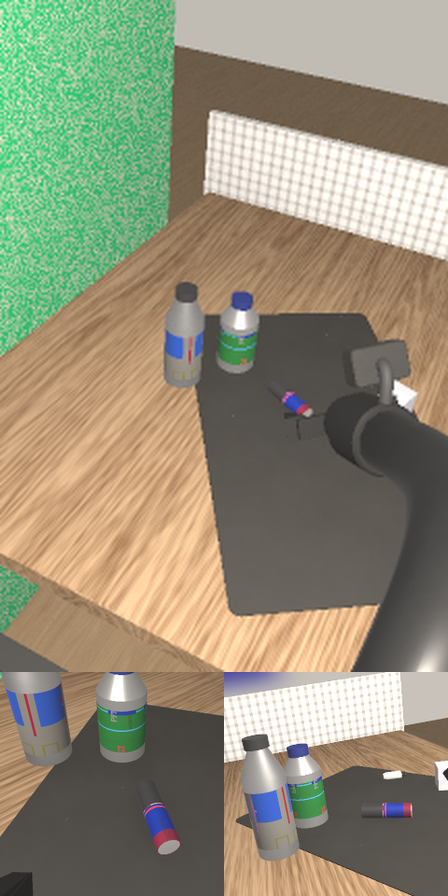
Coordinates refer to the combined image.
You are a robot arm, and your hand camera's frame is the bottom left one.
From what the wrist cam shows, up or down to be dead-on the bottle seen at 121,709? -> up
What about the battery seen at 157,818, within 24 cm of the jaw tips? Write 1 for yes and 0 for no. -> 1
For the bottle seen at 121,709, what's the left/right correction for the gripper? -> left: 2.9 cm
